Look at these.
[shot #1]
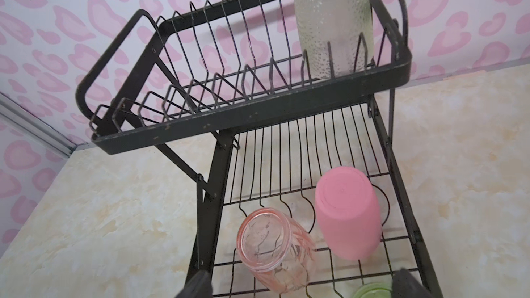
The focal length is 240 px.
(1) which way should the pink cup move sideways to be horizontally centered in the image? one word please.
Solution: left
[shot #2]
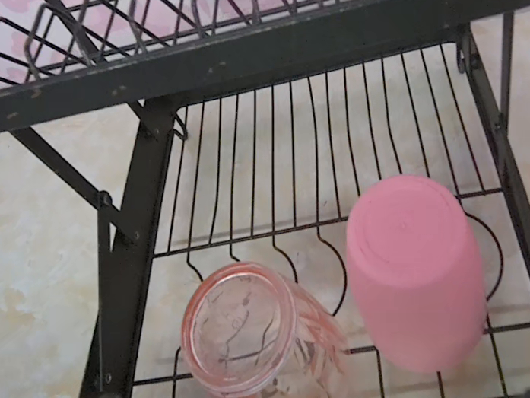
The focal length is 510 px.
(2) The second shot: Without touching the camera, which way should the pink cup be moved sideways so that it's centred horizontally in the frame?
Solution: left
